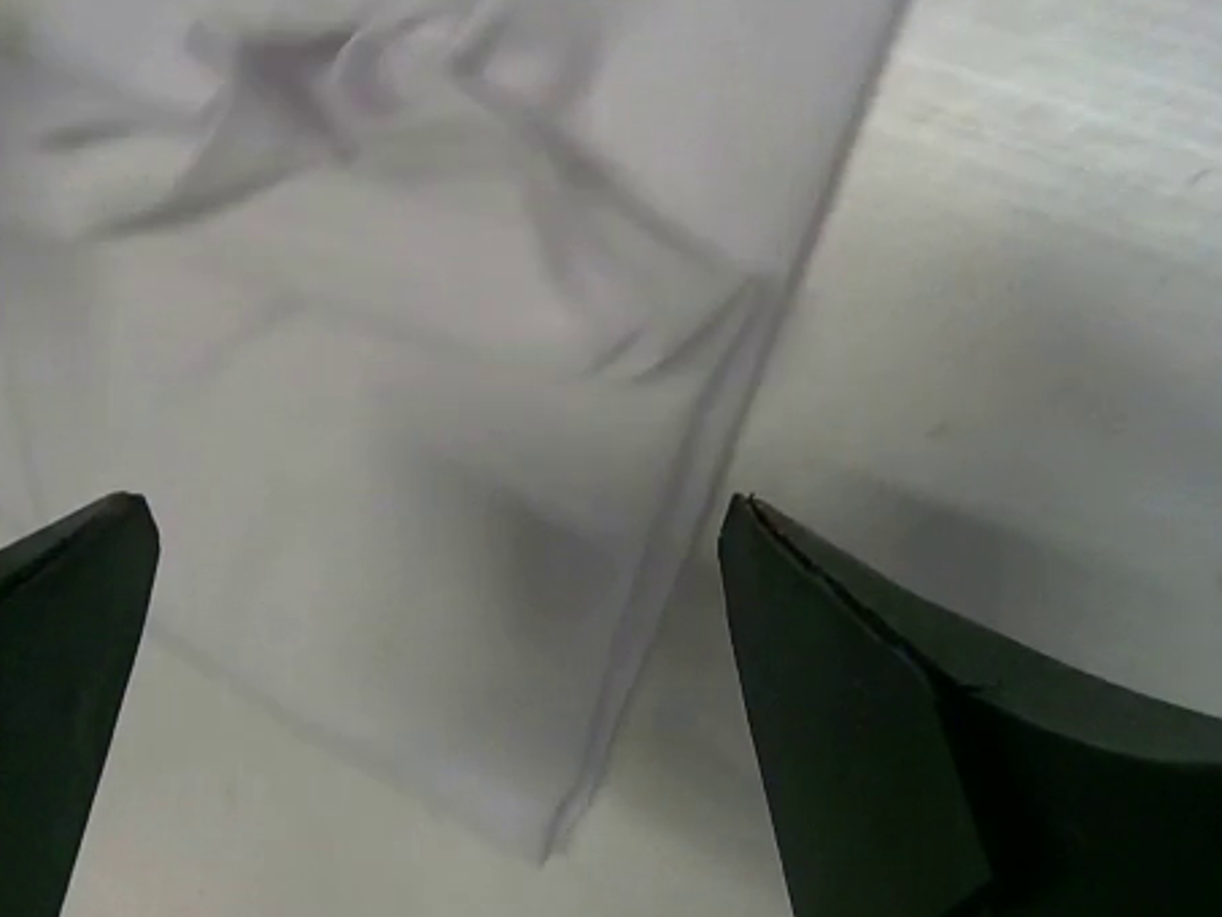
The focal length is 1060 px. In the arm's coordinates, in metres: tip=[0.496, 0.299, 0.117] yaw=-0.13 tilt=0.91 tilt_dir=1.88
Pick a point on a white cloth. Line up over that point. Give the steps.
White cloth: pixel (400, 176)
Spot straight below the gripper: (655, 444)
Gap right in the picture ≈ -0.063 m
Gap up in the picture ≈ 0.059 m
Picture right, in the arm's axes = (cos(yaw), sin(yaw)) = (cos(-0.13), sin(-0.13)) = (0.992, -0.130)
Picture up, in the arm's axes = (-sin(yaw), cos(yaw)) = (0.130, 0.992)
Move = gap right × picture right + gap up × picture up = -0.063 × (0.992, -0.130) + 0.059 × (0.130, 0.992) = (-0.055, 0.067) m
Target = tip + move = (0.496, 0.299) + (-0.055, 0.067) = (0.441, 0.366) m
Distance to move = √((-0.055)² + 0.067²) = 0.087 m
Lined up to begin with (within 0.02 m)? 0.087 ≥ 0.02, so no
